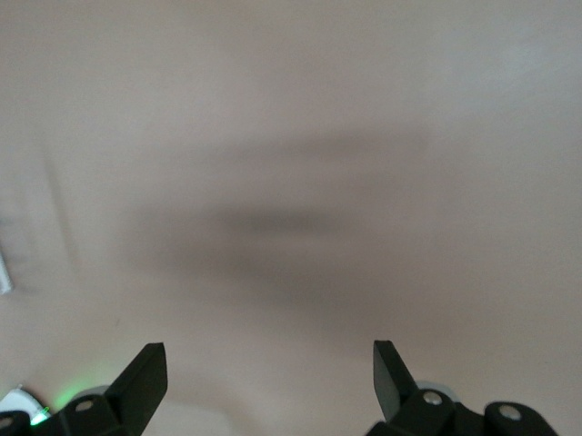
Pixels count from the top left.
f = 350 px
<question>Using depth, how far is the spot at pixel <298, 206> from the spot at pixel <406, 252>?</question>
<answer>around 16.1 cm</answer>
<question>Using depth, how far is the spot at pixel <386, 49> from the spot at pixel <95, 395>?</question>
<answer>around 43.1 cm</answer>
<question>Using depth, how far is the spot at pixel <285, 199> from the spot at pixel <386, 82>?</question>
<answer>around 20.6 cm</answer>
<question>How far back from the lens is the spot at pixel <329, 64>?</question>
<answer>around 43.8 cm</answer>
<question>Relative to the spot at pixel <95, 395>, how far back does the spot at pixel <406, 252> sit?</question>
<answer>around 36.6 cm</answer>
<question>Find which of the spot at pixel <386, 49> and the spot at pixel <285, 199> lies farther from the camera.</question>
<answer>the spot at pixel <285, 199></answer>
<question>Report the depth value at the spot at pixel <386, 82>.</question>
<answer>around 42.2 cm</answer>
